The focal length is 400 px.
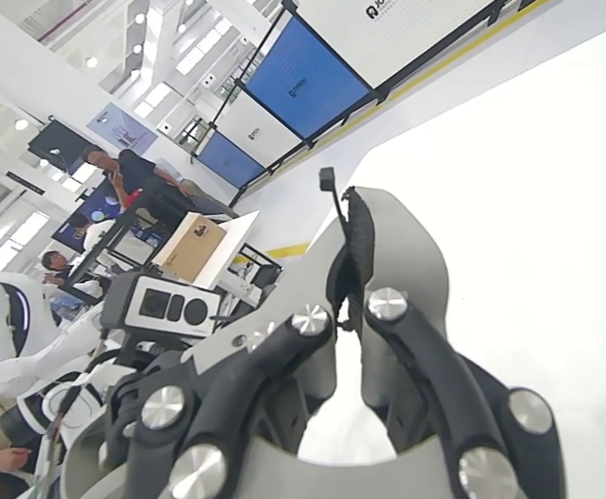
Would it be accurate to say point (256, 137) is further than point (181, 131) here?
No

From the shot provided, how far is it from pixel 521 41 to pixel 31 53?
446.1 cm

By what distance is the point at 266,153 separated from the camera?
4.708 m

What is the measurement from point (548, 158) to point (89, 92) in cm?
487.6

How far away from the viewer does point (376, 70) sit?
9.212ft

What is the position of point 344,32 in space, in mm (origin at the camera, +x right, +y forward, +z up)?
(345, 2680, 1644)

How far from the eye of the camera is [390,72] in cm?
274.6

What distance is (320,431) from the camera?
0.355 meters

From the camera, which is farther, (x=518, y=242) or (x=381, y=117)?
(x=381, y=117)

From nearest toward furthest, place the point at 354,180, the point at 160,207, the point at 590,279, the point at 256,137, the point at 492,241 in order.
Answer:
1. the point at 590,279
2. the point at 492,241
3. the point at 354,180
4. the point at 160,207
5. the point at 256,137

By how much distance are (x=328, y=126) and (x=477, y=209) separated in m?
3.550

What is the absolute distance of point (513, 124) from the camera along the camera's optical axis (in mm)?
363

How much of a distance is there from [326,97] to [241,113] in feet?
4.238

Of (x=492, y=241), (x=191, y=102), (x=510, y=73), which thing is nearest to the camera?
(x=492, y=241)

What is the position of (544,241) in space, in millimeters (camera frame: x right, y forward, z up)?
(182, 256, 7)

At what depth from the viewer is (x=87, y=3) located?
4.808m

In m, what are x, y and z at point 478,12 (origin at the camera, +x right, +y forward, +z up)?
(1.080, 2.040, 1.444)

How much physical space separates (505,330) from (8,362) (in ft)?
5.080

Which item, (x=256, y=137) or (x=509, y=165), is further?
(x=256, y=137)

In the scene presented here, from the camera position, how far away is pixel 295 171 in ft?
12.683

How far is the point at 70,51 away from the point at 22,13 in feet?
2.069

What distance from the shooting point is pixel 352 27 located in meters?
2.597

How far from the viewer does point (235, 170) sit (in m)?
5.200
